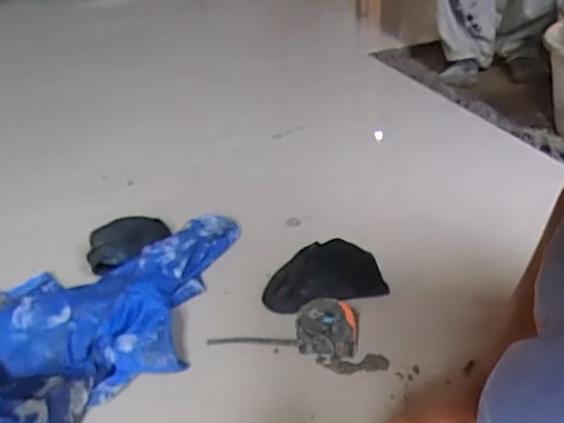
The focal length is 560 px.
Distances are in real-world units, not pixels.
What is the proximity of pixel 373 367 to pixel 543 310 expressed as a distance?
37.7 cm

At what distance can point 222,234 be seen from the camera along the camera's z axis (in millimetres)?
846

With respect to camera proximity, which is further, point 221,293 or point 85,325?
point 221,293

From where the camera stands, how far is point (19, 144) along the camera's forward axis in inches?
53.54

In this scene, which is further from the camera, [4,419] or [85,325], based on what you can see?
[85,325]

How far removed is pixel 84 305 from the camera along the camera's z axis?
2.090ft

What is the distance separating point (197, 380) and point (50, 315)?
0.174m

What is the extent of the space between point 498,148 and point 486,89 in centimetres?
31.7

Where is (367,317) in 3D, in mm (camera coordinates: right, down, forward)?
(103, 128, 654)

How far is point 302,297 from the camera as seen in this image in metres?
0.680

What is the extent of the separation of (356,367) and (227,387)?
143 mm

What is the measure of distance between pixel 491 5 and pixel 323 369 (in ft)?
3.849

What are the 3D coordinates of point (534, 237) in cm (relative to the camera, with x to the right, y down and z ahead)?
(45.1, 4.8, 96.5)

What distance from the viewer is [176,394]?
0.598m

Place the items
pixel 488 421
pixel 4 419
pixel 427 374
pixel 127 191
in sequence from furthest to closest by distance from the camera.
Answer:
pixel 127 191 > pixel 427 374 > pixel 4 419 > pixel 488 421

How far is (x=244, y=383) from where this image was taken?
60.5 cm

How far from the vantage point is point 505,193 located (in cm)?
104.2

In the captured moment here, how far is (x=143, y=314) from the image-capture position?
641 millimetres

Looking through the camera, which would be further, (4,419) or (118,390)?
(118,390)

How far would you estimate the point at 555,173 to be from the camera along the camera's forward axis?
40.28 inches

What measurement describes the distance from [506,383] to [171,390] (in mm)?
450

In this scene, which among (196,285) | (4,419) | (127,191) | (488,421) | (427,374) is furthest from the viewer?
(127,191)

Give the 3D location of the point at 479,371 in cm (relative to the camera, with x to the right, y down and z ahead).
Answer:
(21.2, 17.2, 57.1)
